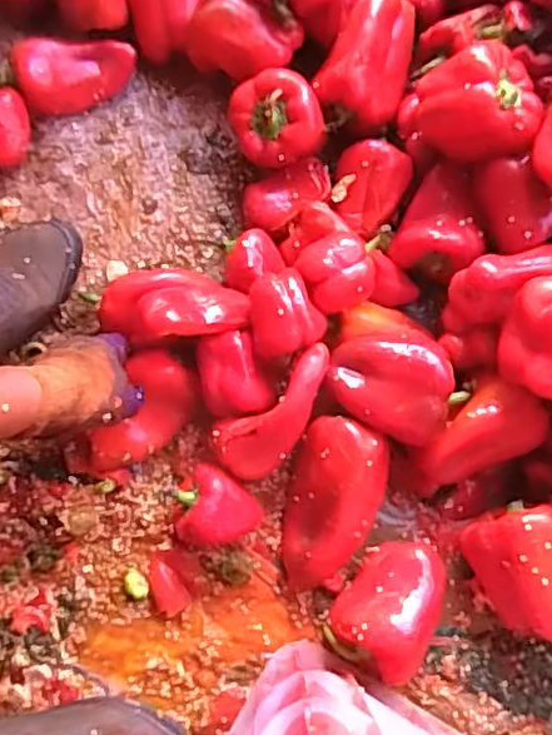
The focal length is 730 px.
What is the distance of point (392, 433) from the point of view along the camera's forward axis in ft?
2.052

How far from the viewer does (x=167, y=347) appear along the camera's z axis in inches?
26.45

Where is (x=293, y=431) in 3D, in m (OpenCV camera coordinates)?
(0.015, 0.054, 0.616)

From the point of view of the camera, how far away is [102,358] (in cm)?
58.4

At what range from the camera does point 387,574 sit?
2.057 feet

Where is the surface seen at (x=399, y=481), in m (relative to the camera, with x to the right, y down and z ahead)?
(0.116, 0.106, 0.683)

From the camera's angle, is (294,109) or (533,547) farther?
(294,109)

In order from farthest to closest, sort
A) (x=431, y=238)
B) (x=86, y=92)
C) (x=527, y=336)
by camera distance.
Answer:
(x=86, y=92)
(x=431, y=238)
(x=527, y=336)

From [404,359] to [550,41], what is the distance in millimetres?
337

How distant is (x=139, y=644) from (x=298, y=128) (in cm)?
48.7

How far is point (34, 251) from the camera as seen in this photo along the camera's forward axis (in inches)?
26.43

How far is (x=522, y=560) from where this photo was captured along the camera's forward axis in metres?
0.592

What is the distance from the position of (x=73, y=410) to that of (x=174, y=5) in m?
0.409

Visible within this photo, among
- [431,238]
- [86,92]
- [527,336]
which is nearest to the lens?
[527,336]

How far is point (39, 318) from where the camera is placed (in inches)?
26.40

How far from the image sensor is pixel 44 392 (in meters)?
0.524

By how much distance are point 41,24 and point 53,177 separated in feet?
0.543

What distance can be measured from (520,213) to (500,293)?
0.081 meters

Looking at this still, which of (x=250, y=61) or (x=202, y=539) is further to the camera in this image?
(x=250, y=61)

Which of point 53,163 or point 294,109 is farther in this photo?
point 53,163

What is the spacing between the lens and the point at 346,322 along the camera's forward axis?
0.647m

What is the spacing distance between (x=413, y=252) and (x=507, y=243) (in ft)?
0.271

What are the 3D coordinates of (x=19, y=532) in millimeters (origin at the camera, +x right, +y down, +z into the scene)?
(-224, 144, 645)
